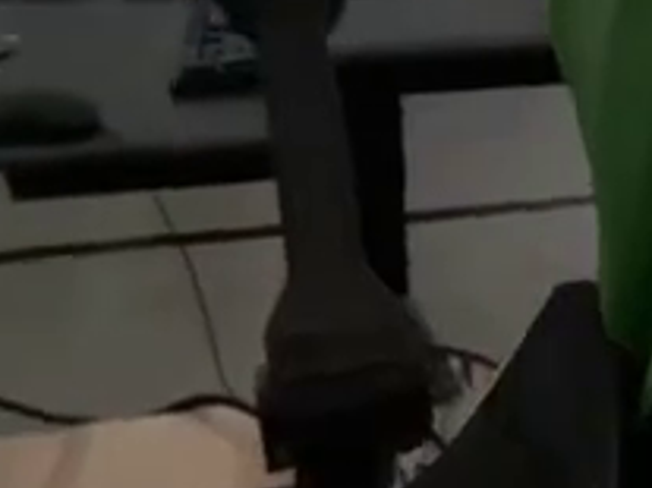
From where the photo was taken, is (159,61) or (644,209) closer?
(644,209)

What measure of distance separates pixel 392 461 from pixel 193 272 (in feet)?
7.01

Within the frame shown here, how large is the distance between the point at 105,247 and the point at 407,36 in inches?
77.20

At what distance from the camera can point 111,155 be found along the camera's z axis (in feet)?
3.23

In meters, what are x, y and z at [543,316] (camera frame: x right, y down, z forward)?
(0.020, 0.007, 0.094)

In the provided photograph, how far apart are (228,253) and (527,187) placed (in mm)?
840

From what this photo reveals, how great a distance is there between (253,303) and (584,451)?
8.025ft

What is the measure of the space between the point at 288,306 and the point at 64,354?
6.464 feet

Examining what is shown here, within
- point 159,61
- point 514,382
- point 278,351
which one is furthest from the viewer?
point 159,61

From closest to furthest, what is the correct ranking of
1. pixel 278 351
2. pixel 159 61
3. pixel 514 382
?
pixel 514 382
pixel 278 351
pixel 159 61

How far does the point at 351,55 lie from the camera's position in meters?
0.97

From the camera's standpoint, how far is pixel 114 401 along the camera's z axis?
7.322ft

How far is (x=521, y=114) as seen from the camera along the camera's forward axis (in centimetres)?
336.6

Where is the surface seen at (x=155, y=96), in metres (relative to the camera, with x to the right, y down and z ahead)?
(-0.165, -0.151, 1.075)

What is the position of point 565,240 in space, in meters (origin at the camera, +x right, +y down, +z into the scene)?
(0.608, -0.006, 2.554)

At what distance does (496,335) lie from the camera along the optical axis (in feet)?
7.28

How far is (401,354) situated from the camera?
20.29 inches

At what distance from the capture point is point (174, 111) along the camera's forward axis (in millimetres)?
1040

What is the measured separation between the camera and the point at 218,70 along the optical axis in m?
1.07

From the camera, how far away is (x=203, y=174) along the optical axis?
98.5 cm

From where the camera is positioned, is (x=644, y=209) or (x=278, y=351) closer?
(x=644, y=209)

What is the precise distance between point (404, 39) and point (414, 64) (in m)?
0.03

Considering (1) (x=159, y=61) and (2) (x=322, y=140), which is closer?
(2) (x=322, y=140)
